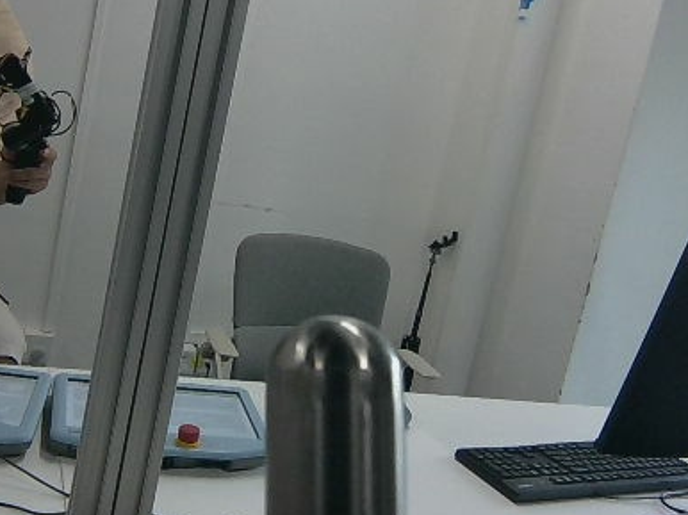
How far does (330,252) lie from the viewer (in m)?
2.27

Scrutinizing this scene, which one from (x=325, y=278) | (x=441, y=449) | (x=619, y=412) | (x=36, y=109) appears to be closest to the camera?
(x=619, y=412)

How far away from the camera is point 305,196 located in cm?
278.2

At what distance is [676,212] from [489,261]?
58.0 cm

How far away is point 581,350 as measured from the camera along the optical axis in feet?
8.12

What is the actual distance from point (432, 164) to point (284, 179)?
54.9 cm

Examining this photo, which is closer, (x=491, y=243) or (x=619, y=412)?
(x=619, y=412)

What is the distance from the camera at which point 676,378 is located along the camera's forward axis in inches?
42.72

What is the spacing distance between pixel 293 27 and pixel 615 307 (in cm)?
129.4

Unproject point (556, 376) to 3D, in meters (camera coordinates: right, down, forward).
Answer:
(0.622, 0.349, 2.516)

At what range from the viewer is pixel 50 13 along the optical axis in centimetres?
232.1

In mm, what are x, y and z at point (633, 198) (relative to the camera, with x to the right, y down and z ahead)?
(811, -168, 2401)

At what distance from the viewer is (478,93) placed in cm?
285.7

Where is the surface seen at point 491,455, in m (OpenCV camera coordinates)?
(0.226, 0.305, 1.324)

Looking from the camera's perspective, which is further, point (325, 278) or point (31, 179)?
point (325, 278)

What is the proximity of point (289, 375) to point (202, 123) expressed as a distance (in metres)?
0.47

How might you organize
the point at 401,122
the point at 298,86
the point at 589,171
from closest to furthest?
the point at 589,171 < the point at 298,86 < the point at 401,122

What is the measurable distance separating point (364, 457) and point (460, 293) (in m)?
2.70

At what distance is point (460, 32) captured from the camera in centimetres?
283.9

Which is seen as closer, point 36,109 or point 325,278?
point 36,109

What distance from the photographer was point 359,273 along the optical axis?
2.30m

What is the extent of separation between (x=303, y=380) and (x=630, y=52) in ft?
7.94

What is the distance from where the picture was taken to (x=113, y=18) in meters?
2.38
